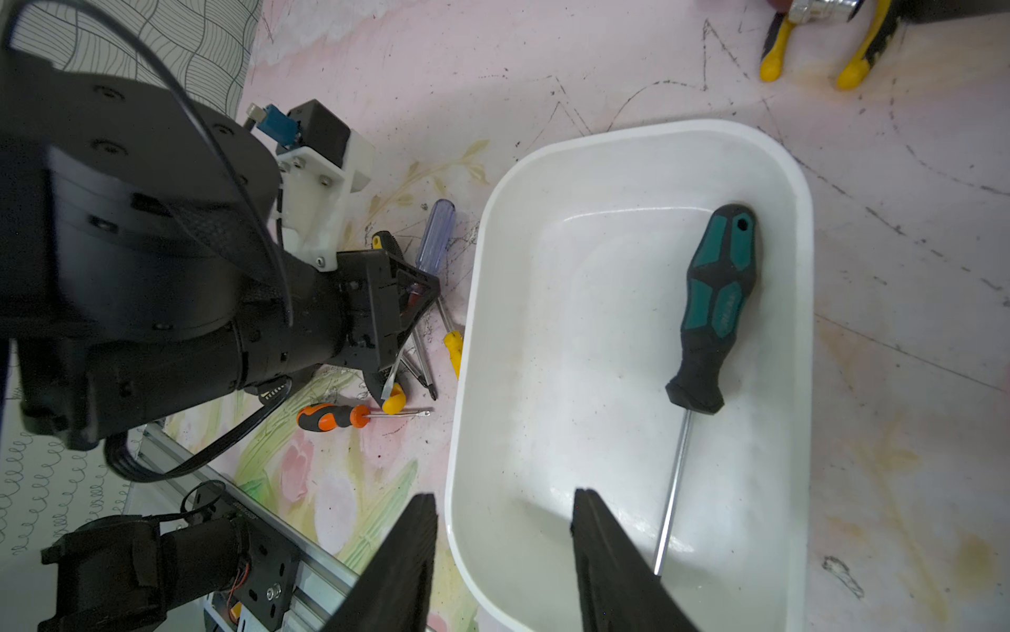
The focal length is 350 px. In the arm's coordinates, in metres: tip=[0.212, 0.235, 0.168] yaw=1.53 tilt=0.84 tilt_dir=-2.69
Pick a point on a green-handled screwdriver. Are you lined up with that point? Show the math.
Green-handled screwdriver: at (716, 306)
Spot straight below the gripper: (613, 449)
Error right in the picture ≈ 0.065 m
Error up in the picture ≈ 0.075 m
Picture right, in the arm's axes = (cos(yaw), sin(yaw)) = (cos(1.53), sin(1.53)) = (0.041, 0.999)
Picture up, in the arm's axes = (-sin(yaw), cos(yaw)) = (-0.999, 0.041)
Move = error right × picture right + error up × picture up = 0.065 × (0.041, 0.999) + 0.075 × (-0.999, 0.041) = (-0.072, 0.068) m
New position = tip + move = (0.212, 0.235) + (-0.072, 0.068) = (0.140, 0.303) m
Length of the move = √((-0.072)² + 0.068²) = 0.099 m
Lined up (within 0.02 m)? 0.099 ≥ 0.02, so no
